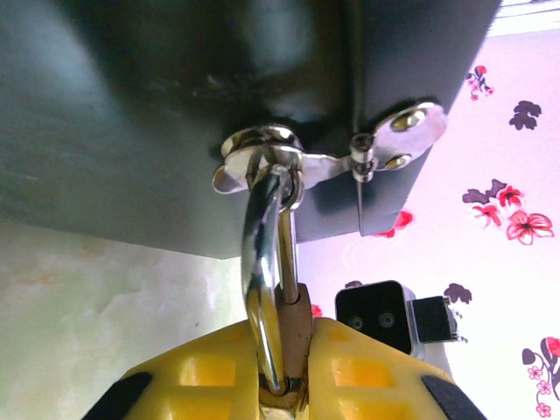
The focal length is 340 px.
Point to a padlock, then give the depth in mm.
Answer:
[297,308], 86 mm

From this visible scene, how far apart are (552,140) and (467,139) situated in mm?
134

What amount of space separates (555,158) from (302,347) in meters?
0.690

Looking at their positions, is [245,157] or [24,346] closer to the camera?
[245,157]

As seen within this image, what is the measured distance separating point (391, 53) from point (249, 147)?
0.026m

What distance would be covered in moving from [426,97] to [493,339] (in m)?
0.627

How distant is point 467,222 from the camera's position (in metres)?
0.588

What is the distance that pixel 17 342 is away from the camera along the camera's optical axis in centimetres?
10.8

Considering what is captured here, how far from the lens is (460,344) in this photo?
553 millimetres

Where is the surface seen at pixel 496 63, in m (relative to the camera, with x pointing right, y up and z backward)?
(0.401, 0.271, -0.629)

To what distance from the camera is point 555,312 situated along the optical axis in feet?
1.753

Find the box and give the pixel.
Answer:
[132, 105]

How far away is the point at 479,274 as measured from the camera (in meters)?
0.568

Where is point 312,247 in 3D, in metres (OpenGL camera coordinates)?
(0.060, -0.069, -0.633)

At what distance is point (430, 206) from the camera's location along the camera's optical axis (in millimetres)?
606

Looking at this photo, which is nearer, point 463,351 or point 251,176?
point 251,176

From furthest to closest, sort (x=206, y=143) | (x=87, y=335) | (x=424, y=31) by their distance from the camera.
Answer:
(x=87, y=335) → (x=206, y=143) → (x=424, y=31)

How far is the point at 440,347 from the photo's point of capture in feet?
0.582

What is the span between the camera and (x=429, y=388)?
0.059 m
